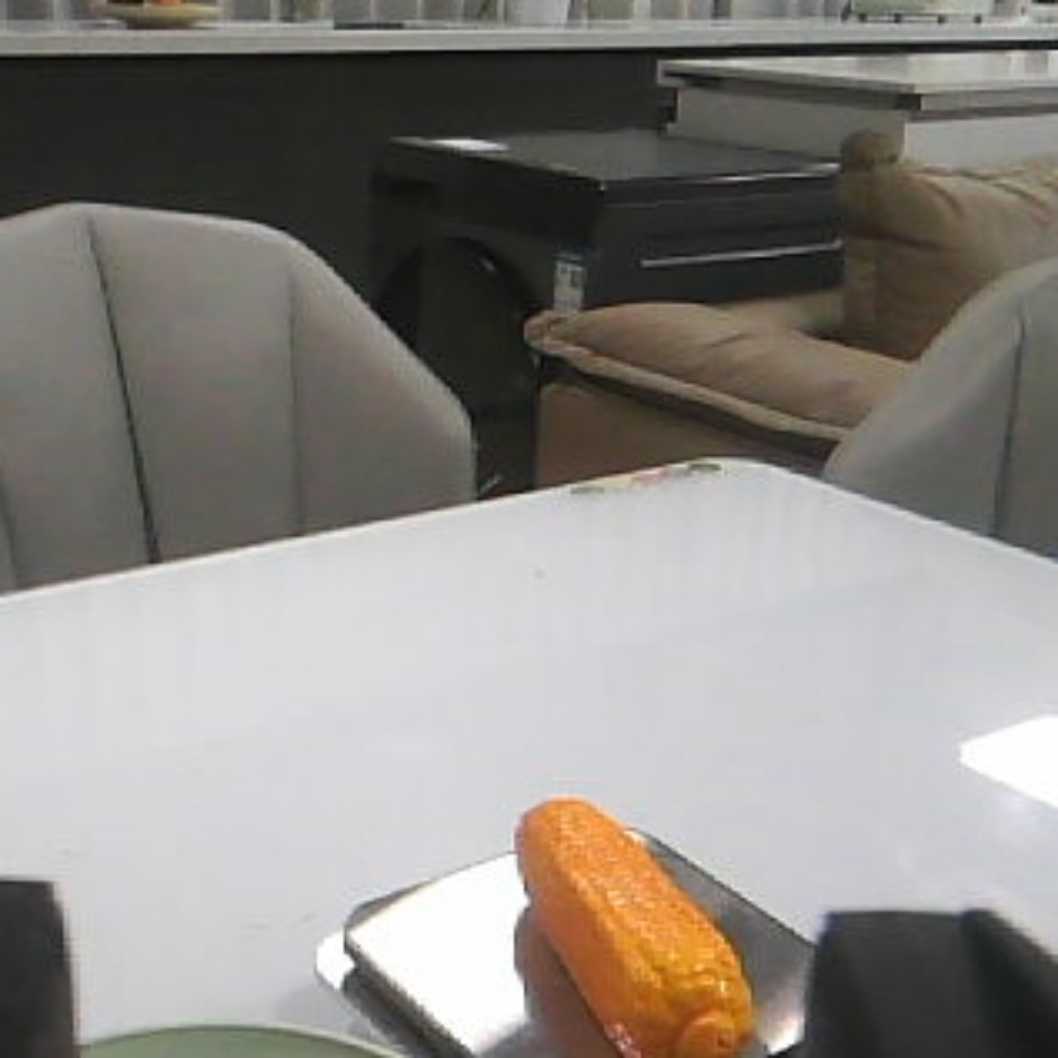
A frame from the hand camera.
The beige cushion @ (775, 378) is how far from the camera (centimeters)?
184.3

